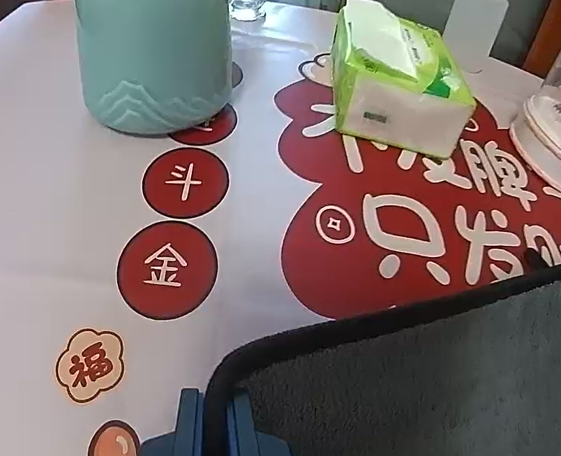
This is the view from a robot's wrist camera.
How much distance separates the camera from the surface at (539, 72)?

That's 22.0 inches.

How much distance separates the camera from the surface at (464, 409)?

That's 6.1 inches.

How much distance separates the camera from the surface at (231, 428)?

That's 3.8 inches.

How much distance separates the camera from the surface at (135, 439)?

That's 6.8 inches.

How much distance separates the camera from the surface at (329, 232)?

That's 10.6 inches.

